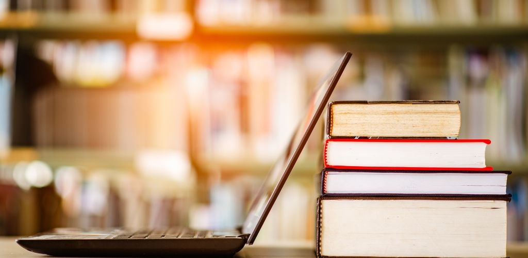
At what distance from the camera does the book with brown cover seen at (394, 119) appear?
[1] 113.2 cm
[2] 176.9 cm
[3] 276.4 cm
[4] 72.5 cm
Answer:
[4]
Give me the depth of the hardcover book seen at (414, 183).
[1] 33.5 cm
[2] 151.1 cm
[3] 71.1 cm
Answer:
[3]
